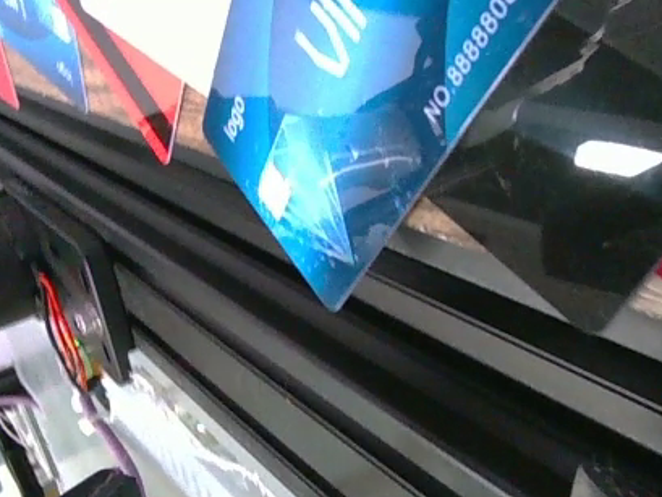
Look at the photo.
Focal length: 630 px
1. What's the camera's distance to the spot at pixel 214,44? (in inches)
5.3
2. Estimate depth: the glossy black card seen at 611,186. (in inches)
3.0
3. Straight-line distance, the glossy black card seen at 611,186 to the spot at pixel 94,18? (in inches)
6.0
